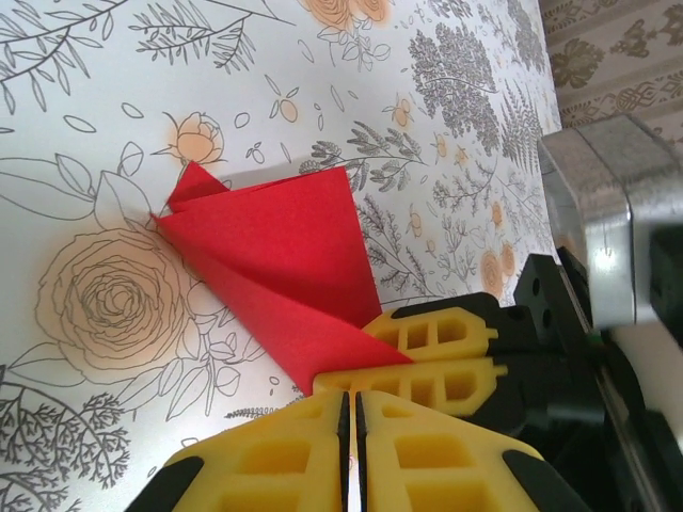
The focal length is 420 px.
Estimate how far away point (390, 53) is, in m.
0.237
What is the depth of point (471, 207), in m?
0.297
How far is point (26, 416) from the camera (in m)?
0.094
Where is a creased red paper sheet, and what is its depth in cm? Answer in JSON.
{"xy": [275, 248], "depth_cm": 14.5}
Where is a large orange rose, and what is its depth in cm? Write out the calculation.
Location: (112, 306)
Edges: (71, 243), (166, 363)
Apparent span = sqrt((166 - 71)^2 + (363 - 243)^2) = 153 px
Real span: about 4.1 cm
Depth = focal length * real span / apparent span = 420 * 4.1 / 153 = 11.3 cm
